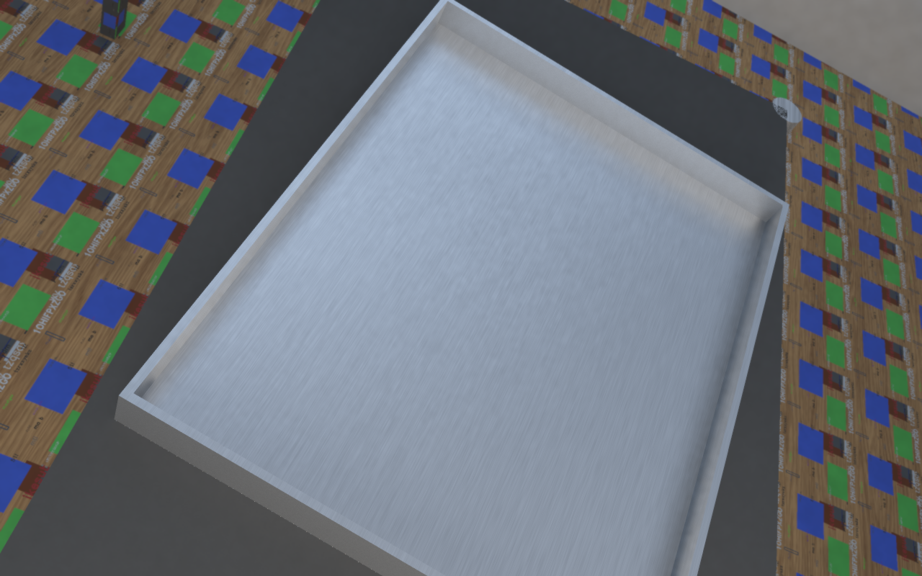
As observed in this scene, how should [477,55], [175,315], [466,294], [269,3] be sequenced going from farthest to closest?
[269,3]
[477,55]
[466,294]
[175,315]

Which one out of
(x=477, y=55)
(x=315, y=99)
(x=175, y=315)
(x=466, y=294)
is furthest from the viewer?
(x=477, y=55)

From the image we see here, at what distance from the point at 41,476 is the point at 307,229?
1465 mm

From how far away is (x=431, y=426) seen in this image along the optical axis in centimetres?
39.6

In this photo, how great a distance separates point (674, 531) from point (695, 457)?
0.040 meters

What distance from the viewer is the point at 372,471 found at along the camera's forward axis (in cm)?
37.5

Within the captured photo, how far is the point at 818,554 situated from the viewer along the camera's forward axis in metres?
2.208

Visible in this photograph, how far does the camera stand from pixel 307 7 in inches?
102.54

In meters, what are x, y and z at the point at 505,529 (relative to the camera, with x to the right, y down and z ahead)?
(0.017, 0.095, 0.382)

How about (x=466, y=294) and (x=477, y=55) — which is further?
(x=477, y=55)

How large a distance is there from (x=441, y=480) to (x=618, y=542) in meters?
0.078

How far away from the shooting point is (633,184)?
0.525 m

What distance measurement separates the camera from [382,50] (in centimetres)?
51.6

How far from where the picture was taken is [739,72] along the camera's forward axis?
10.477ft

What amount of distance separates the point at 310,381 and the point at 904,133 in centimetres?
341.9

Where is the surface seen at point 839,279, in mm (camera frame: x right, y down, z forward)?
(1086, -24, 2785)

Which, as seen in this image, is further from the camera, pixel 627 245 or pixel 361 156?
pixel 627 245

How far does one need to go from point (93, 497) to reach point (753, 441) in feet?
0.959

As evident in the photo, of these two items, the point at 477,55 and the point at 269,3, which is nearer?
the point at 477,55

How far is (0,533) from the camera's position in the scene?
1.612m

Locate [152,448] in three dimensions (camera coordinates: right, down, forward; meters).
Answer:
(-0.112, 0.058, 0.352)

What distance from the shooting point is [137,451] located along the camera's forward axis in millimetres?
349

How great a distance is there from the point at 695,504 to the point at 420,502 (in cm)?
12.3
